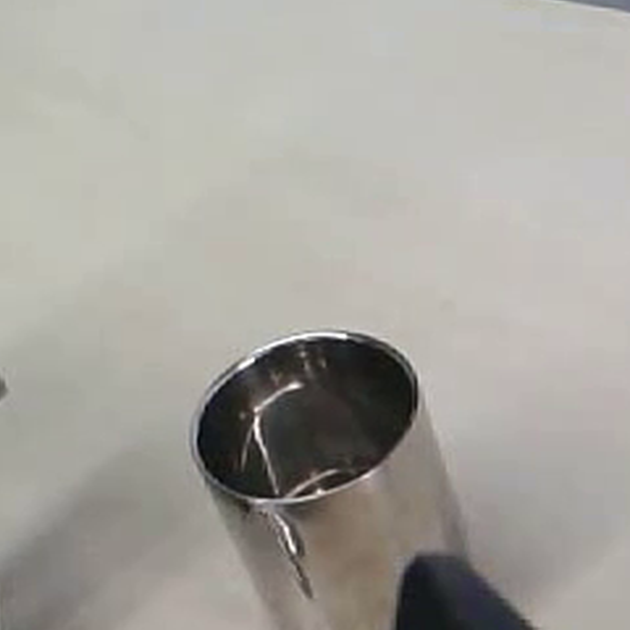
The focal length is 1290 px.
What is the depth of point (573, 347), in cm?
45.2
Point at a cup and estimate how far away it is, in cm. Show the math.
Pixel: (316, 452)
Endpoints: (232, 533), (441, 463)
Size in the image = √((441 - 232)² + (533 - 463)²) = 220 px
Physical size ≈ 6.1 cm
Depth = focal length · physical size / size in the image = 1290 · 6.1 / 220 = 35.8 cm
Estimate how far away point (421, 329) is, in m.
0.486
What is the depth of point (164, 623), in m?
0.424
